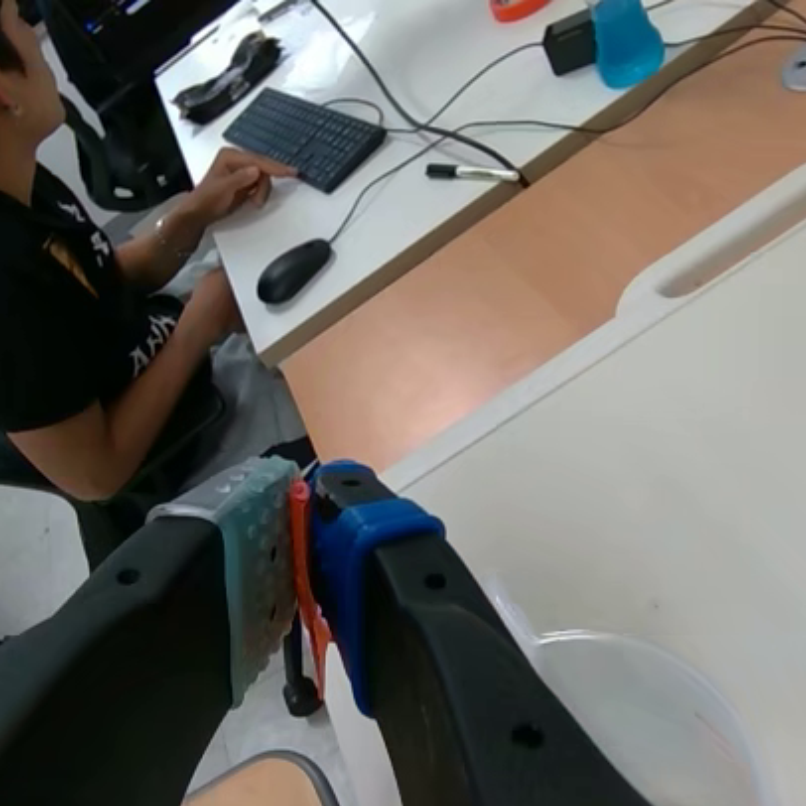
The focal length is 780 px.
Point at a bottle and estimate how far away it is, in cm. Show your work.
Location: (632, 48)
Edges: (597, 46), (662, 38)
Size in the image = √((662 − 597)² + (46 − 38)²) = 65 px
True size ≈ 6.7 cm
Depth = focal length × true size / size in the image = 780 × 6.7 / 65 = 80.4 cm
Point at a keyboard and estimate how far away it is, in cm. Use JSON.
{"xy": [292, 130], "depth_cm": 114.5}
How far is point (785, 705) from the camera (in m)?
0.245
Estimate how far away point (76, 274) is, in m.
0.937
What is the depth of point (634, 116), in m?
0.814
